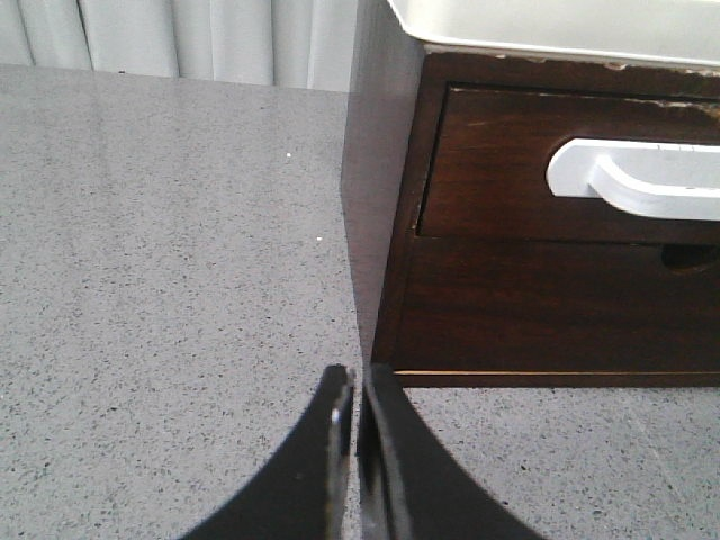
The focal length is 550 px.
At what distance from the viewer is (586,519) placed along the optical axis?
29.7cm

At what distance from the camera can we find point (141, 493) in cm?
28.2

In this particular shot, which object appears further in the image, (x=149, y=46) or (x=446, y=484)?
(x=149, y=46)

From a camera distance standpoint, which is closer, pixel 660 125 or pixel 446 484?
pixel 446 484

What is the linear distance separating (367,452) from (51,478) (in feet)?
0.843

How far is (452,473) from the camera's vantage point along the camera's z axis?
76 mm

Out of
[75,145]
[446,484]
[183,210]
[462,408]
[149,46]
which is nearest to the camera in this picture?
[446,484]

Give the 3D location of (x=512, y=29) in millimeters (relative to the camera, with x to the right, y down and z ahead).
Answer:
(64, -92, 237)

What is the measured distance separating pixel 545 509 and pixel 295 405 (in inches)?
5.87

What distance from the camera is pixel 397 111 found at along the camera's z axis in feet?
0.907

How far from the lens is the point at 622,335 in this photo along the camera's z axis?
0.343 metres

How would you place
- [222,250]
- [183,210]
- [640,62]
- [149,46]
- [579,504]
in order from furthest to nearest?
[149,46], [183,210], [222,250], [579,504], [640,62]

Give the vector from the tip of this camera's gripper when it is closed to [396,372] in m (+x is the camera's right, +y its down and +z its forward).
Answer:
(0.023, 0.045, 0.228)

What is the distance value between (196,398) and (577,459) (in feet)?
0.742

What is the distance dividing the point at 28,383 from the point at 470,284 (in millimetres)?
263

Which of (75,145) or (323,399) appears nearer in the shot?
(323,399)

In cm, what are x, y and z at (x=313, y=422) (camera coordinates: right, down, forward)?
(-0.7, 2.8, 8.8)

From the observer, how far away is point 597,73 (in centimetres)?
24.3

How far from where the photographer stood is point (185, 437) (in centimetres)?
31.1

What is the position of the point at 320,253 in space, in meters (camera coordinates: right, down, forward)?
(-0.034, 0.005, 0.458)

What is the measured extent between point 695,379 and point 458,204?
0.230 m

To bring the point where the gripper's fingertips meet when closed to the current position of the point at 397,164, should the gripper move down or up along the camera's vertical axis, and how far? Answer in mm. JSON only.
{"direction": "up", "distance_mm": 74}

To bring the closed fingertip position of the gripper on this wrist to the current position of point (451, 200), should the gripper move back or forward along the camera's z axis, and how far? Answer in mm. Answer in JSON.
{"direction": "forward", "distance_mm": 157}

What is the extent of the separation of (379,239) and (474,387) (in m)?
0.121

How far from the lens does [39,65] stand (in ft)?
2.339

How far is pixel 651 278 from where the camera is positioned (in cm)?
31.6

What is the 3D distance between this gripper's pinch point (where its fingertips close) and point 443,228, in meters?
0.177
